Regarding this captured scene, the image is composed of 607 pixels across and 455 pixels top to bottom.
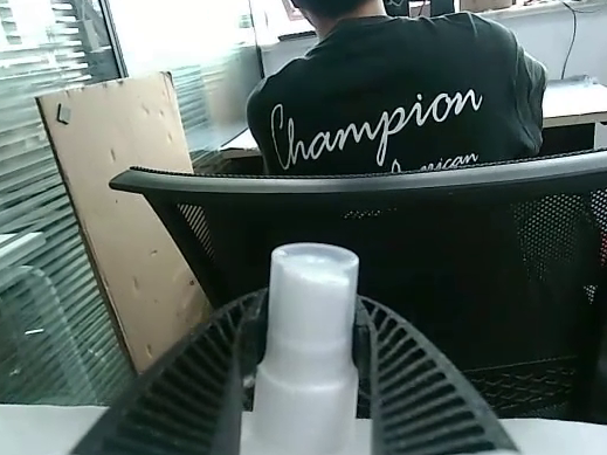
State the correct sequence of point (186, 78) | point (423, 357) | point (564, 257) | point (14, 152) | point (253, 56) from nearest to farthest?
point (423, 357) → point (564, 257) → point (14, 152) → point (186, 78) → point (253, 56)

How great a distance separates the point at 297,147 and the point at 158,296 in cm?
71.7

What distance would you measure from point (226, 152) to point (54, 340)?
0.757 metres

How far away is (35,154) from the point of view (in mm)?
1044

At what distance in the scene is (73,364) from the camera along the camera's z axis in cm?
110.9

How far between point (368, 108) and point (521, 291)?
0.299m

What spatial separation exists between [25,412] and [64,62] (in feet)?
2.715

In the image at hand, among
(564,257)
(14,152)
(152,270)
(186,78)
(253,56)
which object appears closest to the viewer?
(564,257)

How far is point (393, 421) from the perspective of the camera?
0.305 feet

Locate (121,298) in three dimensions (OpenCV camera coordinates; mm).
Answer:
(-389, 153, 1152)

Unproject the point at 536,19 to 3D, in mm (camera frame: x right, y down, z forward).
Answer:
(797, -713, 1799)

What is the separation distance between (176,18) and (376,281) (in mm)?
1245

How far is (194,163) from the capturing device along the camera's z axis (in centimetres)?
154.5

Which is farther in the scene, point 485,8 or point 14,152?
point 485,8

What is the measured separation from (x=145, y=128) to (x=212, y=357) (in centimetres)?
124.6

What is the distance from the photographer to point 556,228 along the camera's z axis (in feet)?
1.527

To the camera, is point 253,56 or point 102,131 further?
point 253,56

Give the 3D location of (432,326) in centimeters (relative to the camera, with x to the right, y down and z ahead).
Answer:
(13.4, 10.4, 54.0)

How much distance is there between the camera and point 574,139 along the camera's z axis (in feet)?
4.449

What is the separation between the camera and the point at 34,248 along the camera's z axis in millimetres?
1038

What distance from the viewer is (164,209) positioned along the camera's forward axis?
515 mm

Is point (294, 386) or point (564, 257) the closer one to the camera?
point (294, 386)

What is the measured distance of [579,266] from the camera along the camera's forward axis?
48.9cm
